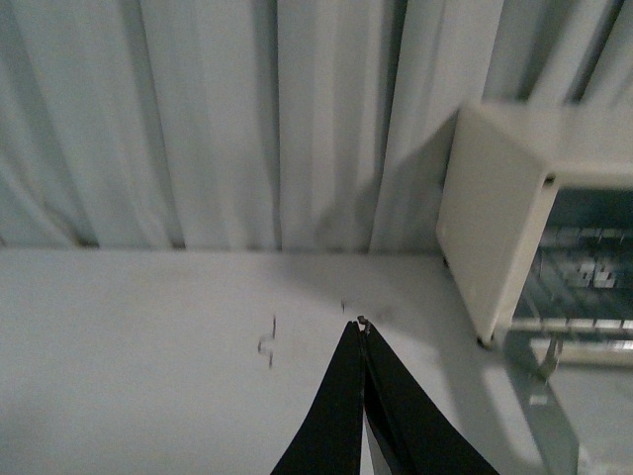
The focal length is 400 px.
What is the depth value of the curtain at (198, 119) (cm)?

43.4 cm

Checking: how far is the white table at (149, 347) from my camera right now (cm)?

39.3 cm

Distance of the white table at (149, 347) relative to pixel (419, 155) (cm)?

35.8 cm

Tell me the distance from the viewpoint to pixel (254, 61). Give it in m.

0.403 m

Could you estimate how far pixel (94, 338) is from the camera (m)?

0.401 m

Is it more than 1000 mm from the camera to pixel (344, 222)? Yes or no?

No

